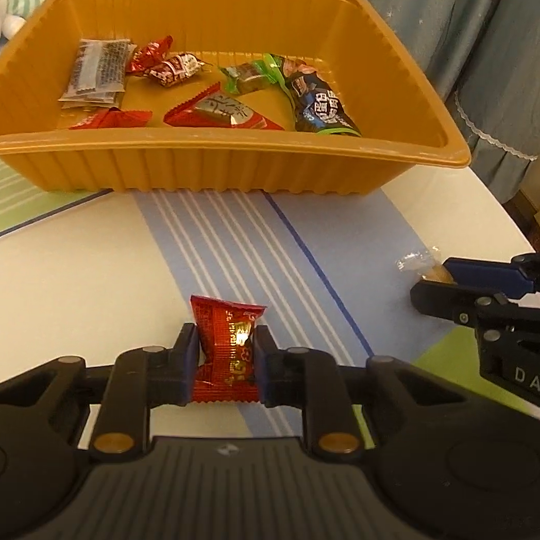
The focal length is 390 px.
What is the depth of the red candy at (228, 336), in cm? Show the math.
Physical size ≈ 4.1 cm
Endpoints: (228, 301), (228, 402)
Size in the image = 402 - 301 = 101 px
Depth = focal length · physical size / size in the image = 390 · 4.1 / 101 = 15.8 cm
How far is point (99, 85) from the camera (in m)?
0.246
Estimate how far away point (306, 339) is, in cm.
18.6
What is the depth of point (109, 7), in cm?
27.1
